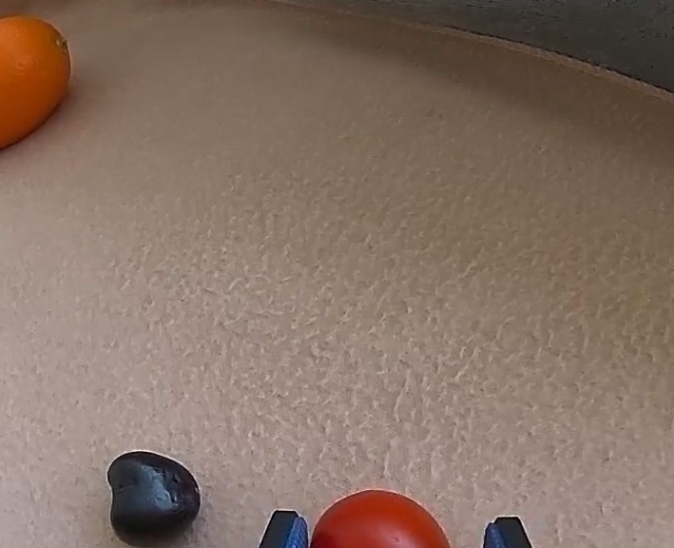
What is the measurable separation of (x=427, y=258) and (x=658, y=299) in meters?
0.07

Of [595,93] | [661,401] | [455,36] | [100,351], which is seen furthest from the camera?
[455,36]

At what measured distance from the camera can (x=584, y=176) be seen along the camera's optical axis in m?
0.19

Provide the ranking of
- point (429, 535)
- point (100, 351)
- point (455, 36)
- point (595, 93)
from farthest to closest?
point (455, 36) → point (595, 93) → point (100, 351) → point (429, 535)

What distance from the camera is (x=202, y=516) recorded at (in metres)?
0.14

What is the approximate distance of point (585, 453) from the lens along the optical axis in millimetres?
135

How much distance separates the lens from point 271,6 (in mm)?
272

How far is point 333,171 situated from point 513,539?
5.44 inches

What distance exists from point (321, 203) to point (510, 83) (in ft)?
0.29

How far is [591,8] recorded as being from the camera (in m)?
0.17

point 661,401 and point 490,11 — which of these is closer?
point 661,401

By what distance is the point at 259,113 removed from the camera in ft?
0.75

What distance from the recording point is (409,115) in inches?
8.41

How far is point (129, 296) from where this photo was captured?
7.30 inches

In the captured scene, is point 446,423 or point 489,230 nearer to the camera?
point 446,423

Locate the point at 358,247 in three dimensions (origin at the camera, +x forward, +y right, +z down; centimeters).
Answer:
(18.2, 0.7, -0.8)

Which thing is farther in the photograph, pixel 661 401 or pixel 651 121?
pixel 651 121

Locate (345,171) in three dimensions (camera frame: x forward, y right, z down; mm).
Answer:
(202, 3, -36)

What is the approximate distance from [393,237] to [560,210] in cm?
5.5

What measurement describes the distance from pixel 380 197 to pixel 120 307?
9.2cm

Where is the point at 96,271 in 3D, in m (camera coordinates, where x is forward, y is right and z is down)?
(0.194, -0.084, -0.003)

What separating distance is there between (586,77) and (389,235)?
0.10 metres

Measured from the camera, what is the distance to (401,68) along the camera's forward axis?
23.0 cm
